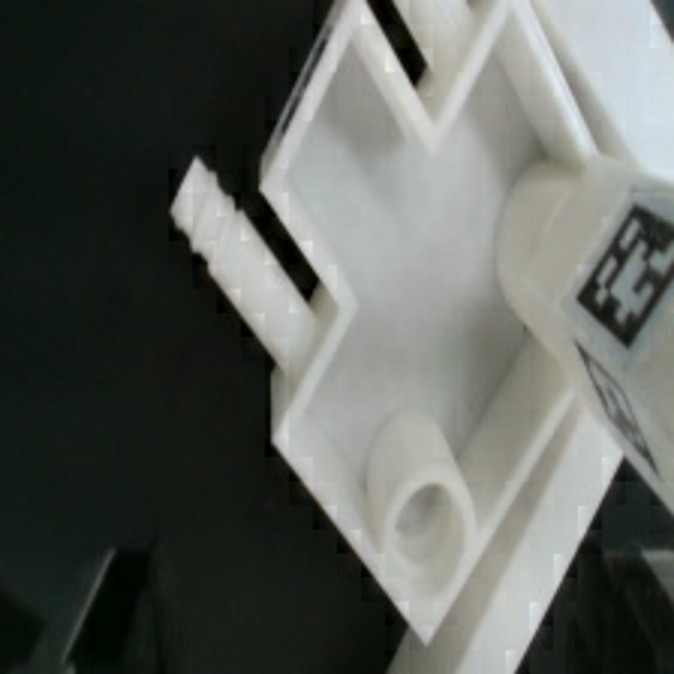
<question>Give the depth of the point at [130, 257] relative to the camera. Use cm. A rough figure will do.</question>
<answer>16 cm</answer>
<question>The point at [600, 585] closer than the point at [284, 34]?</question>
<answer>Yes</answer>
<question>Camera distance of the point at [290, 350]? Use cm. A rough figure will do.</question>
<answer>15 cm</answer>
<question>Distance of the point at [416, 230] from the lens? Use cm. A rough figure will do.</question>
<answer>17 cm</answer>
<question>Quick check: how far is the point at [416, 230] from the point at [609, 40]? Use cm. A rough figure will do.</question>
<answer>7 cm</answer>
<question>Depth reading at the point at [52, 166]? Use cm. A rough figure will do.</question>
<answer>15 cm</answer>
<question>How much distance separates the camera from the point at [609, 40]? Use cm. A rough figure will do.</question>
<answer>14 cm</answer>
